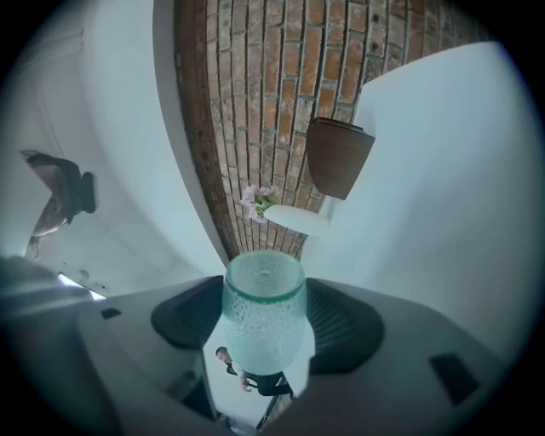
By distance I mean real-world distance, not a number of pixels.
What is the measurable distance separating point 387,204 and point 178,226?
1.34m

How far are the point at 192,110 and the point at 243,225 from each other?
0.73 meters

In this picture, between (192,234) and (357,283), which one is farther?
(192,234)

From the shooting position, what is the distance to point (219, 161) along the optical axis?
0.59 m

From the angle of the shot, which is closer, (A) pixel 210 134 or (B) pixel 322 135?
(B) pixel 322 135

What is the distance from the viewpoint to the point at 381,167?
5.77 inches

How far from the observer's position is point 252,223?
0.84 m

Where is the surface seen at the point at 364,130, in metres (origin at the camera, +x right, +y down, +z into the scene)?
(0.215, -0.195, 0.217)

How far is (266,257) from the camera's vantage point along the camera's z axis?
100 millimetres

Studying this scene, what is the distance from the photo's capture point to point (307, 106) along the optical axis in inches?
12.46

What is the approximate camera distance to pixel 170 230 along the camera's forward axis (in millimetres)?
1253

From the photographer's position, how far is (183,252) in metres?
1.81

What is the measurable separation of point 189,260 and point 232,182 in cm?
210.5

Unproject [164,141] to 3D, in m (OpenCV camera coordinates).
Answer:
(-0.455, -0.333, 0.427)

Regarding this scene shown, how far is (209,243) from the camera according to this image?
40.08 inches

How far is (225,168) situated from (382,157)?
0.62 meters

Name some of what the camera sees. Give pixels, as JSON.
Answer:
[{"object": "textured teal glass cup", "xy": [262, 311]}]

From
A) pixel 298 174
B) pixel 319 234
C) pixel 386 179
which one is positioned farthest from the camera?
pixel 298 174
